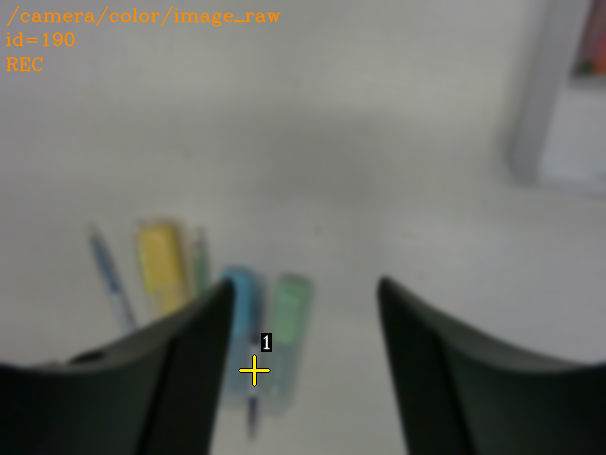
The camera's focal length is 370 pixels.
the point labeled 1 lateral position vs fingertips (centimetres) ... left 4.3
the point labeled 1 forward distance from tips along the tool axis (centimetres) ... 2.3
